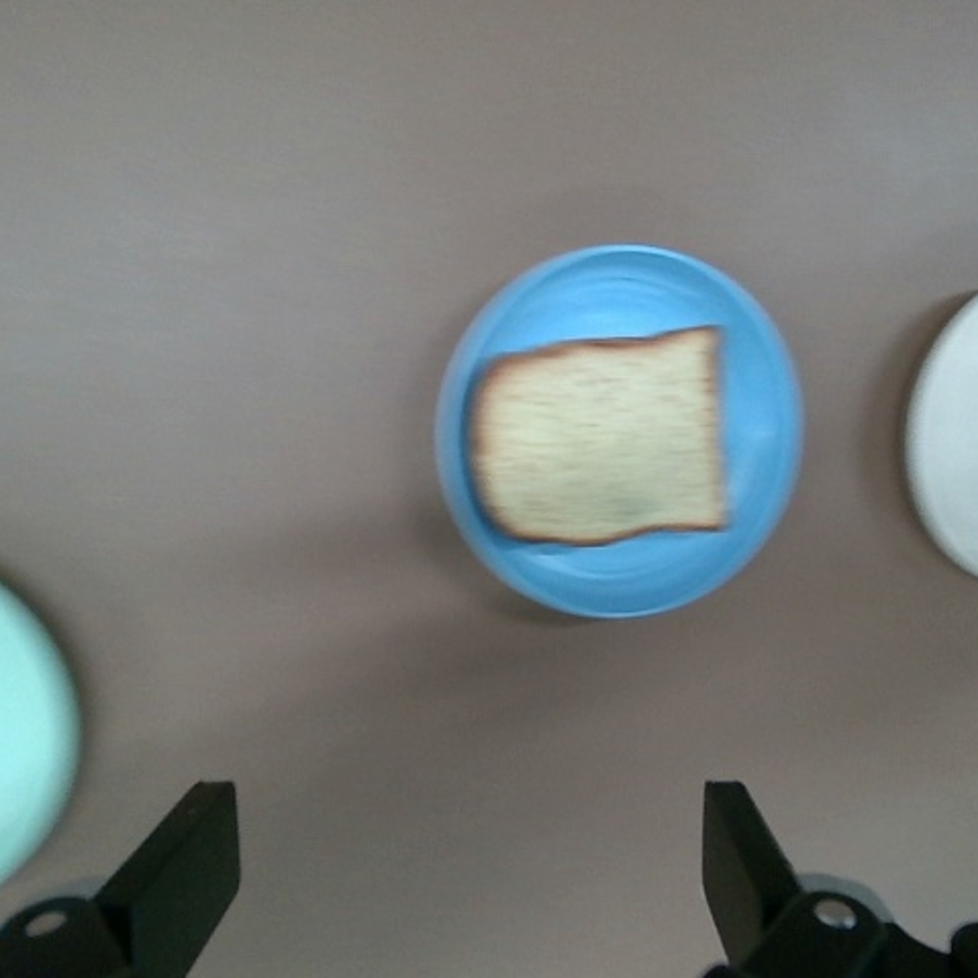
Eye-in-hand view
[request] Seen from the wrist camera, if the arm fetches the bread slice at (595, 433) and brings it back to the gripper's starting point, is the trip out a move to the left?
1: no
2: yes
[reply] 1
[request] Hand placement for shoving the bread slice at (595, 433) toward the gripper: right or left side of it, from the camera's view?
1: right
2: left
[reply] 1
